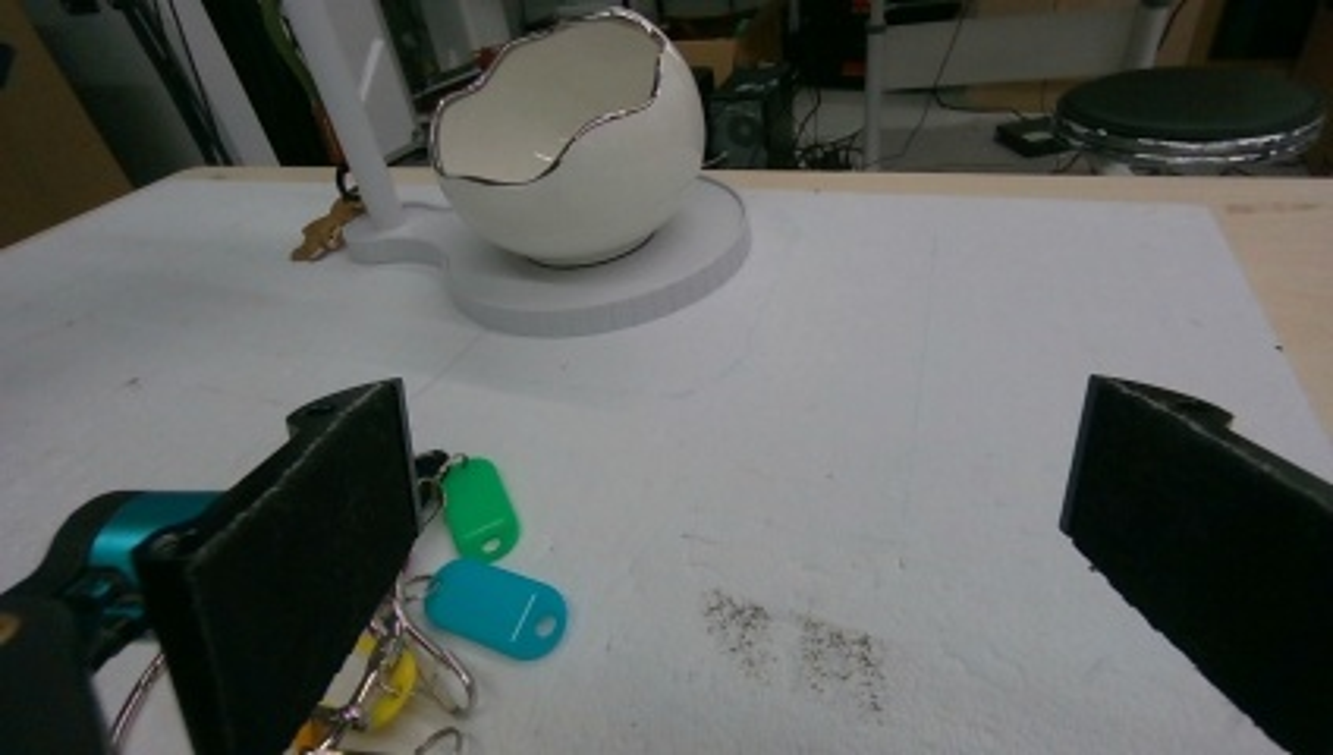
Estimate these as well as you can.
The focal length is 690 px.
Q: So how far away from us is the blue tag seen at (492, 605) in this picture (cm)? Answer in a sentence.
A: The blue tag seen at (492, 605) sits about 19.7 cm away.
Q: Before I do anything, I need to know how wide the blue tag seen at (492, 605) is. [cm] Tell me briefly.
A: Around 2.0 cm, I'd say.
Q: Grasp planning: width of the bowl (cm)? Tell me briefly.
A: About 12.4 cm across.
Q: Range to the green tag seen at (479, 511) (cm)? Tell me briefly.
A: 22.8 cm or so.
